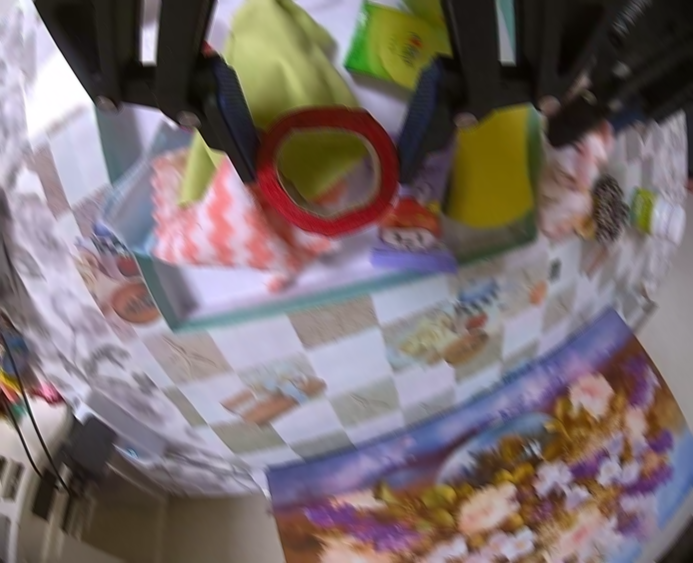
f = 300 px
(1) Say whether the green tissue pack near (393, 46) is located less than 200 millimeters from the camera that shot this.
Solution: Yes.
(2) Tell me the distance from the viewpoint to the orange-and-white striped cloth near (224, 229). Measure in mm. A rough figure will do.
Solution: 126 millimeters.
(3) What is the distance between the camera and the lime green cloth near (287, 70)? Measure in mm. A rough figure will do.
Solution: 112 millimeters.
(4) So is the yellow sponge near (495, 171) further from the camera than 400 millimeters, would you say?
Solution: No.
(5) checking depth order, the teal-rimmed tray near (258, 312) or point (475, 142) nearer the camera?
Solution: Point (475, 142).
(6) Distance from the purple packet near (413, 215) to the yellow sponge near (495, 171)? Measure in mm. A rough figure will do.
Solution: 71 millimeters.
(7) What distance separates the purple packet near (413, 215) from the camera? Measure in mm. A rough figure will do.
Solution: 169 millimeters.
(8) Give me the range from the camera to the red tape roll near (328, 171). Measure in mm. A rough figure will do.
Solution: 123 millimeters.
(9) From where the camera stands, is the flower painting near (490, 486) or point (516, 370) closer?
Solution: The flower painting near (490, 486).
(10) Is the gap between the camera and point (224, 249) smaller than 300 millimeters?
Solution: Yes.
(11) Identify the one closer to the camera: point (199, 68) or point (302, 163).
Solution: Point (199, 68).
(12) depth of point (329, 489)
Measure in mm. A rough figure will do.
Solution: 296 millimeters.
